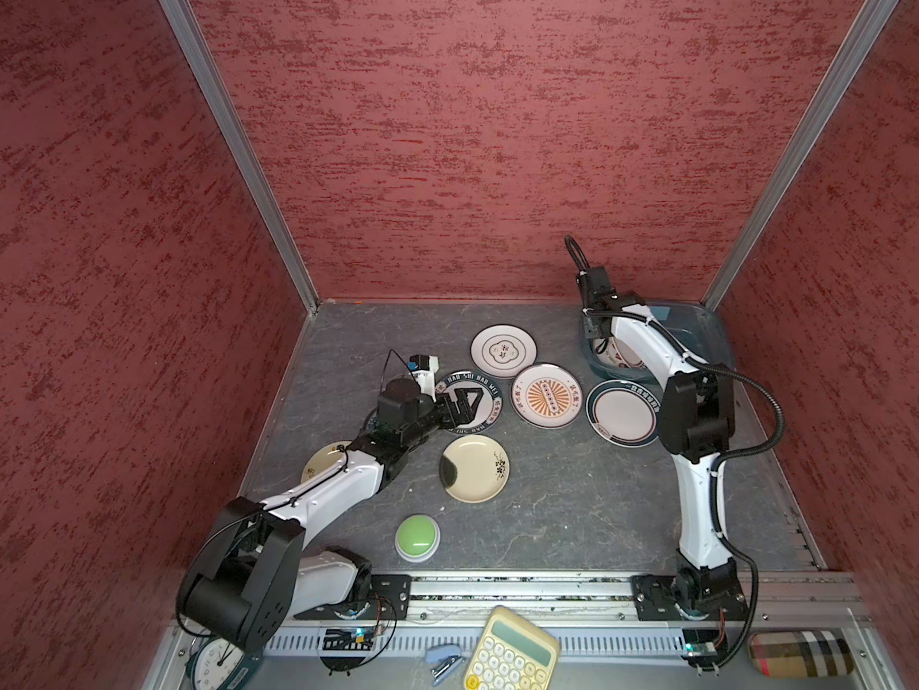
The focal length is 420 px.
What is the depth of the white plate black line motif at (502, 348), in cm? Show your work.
True span ≈ 16.7 cm
Edge pixels: (481, 327), (522, 369)
Span in pixels = sqrt((522 - 481)^2 + (369 - 327)^2) = 59 px
Depth = focal length * true span / span in pixels = 420 * 16.7 / 59 = 118.9 cm
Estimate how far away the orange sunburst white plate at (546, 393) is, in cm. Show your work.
True span ≈ 17.8 cm
Edge pixels: (511, 393), (582, 393)
Span in pixels = 582 - 511 = 71 px
Depth = focal length * true span / span in pixels = 420 * 17.8 / 71 = 105.3 cm
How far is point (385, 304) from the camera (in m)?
1.248
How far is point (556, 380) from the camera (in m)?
1.060
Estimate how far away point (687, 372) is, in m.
0.602
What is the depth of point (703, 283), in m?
1.240
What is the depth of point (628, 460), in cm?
93.2
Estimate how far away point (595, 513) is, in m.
0.860
